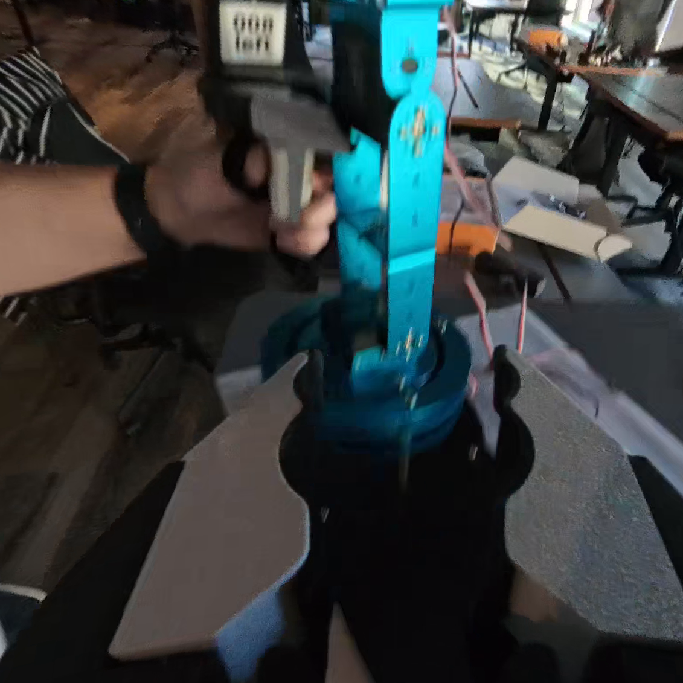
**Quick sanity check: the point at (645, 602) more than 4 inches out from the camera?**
Nope

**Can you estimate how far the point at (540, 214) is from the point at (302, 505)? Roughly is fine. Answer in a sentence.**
Measured in 3D, the distance from the point at (302, 505) to the point at (540, 214) is 49 inches.

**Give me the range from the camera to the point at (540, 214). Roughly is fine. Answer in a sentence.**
Looking through the camera, the point at (540, 214) is about 46 inches away.

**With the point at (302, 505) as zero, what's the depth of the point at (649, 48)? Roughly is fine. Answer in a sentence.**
Along the optical axis, the point at (649, 48) lies beyond the point at (302, 505) by 137 inches.

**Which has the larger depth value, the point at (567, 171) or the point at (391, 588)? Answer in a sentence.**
In terms of distance to the camera, between the point at (567, 171) and the point at (391, 588) the larger belongs to the point at (567, 171).

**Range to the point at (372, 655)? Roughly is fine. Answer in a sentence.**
The distance from the camera to the point at (372, 655) is 8 inches.

